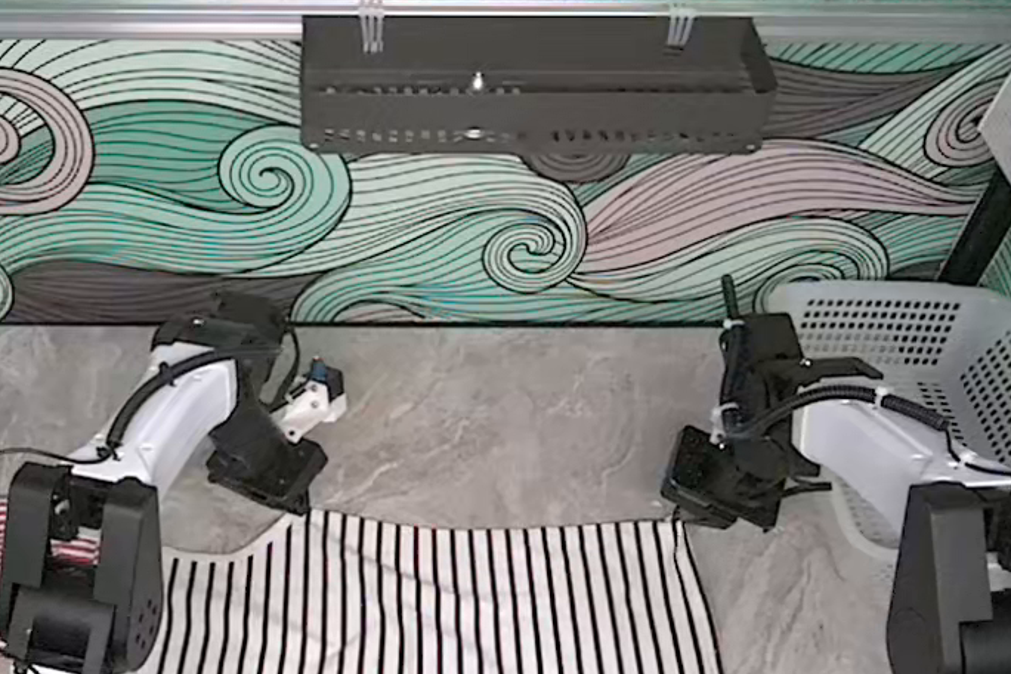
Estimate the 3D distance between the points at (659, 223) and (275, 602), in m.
0.584
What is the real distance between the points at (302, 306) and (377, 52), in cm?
36.5
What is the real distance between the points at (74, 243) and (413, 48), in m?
0.429
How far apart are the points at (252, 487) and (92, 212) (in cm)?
38.9
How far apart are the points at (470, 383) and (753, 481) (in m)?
0.371
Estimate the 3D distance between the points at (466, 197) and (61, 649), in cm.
65.8
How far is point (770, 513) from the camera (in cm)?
94.0
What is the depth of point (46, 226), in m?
1.154
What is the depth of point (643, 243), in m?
1.196
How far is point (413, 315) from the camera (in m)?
1.277
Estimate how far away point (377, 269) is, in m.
1.199
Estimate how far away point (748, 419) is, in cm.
81.6
